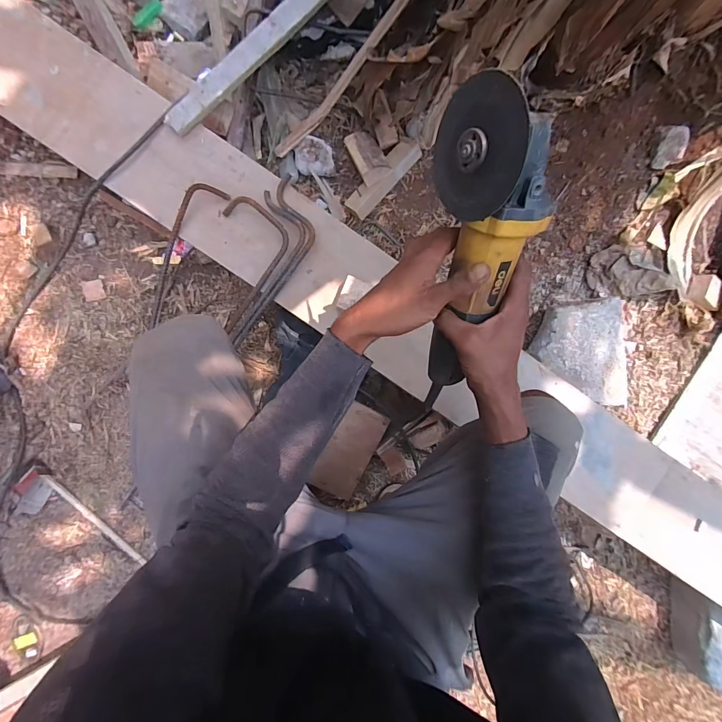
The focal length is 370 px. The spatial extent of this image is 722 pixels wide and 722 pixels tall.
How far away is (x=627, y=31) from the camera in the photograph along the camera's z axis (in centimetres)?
54.1

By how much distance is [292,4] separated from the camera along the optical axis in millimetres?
596

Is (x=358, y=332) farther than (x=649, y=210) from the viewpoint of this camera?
No

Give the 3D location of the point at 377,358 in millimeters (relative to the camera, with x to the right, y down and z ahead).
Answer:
(29, -4, 645)

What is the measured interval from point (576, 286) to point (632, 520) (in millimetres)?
485

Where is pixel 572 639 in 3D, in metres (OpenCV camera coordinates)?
(0.196, 0.258, 0.339)

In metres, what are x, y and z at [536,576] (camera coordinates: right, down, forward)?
(0.170, 0.209, 0.354)

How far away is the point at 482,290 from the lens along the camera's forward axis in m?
0.350

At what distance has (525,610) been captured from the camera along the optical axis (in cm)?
34.8

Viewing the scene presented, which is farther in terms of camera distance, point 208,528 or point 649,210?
point 649,210

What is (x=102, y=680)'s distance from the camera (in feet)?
0.653

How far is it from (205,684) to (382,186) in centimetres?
75.5

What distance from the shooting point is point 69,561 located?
0.716m

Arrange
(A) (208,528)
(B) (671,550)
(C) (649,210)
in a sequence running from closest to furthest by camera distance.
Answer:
(A) (208,528) → (B) (671,550) → (C) (649,210)

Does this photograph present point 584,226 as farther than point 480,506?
Yes

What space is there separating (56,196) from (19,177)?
67 millimetres

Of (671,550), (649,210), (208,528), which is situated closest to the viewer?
(208,528)

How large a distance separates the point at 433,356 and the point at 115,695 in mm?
370

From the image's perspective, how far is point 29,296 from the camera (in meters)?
0.709

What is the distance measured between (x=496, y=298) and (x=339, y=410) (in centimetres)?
20.0

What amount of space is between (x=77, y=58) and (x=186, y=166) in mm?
243

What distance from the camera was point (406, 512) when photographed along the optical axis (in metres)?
0.469

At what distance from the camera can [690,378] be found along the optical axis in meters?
0.849
